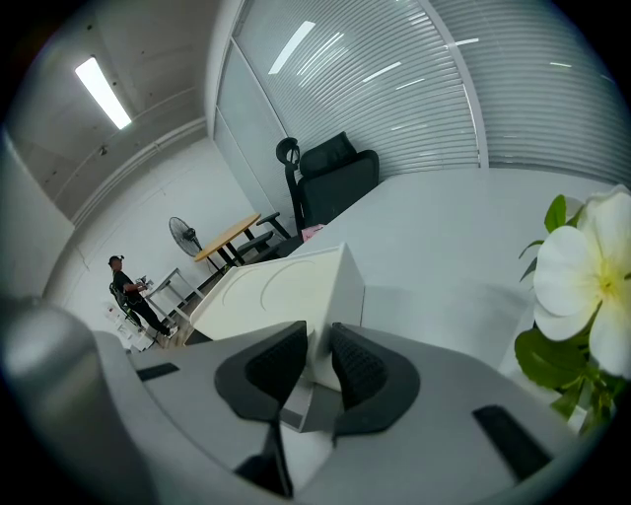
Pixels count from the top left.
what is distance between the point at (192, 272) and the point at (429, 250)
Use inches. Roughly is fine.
133 inches
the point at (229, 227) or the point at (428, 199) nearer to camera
the point at (428, 199)
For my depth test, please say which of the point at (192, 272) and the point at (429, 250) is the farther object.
the point at (192, 272)
